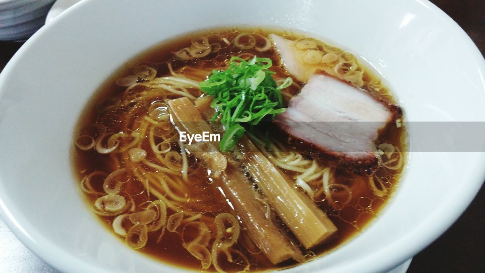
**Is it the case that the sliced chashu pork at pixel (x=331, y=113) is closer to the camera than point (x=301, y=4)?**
Yes.

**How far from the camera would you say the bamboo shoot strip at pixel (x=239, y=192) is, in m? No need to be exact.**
It's roughly 0.21 m from the lens.

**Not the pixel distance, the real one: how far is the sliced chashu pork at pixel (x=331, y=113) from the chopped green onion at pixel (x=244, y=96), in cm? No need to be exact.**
Roughly 5 cm.

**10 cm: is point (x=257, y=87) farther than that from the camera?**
Yes.

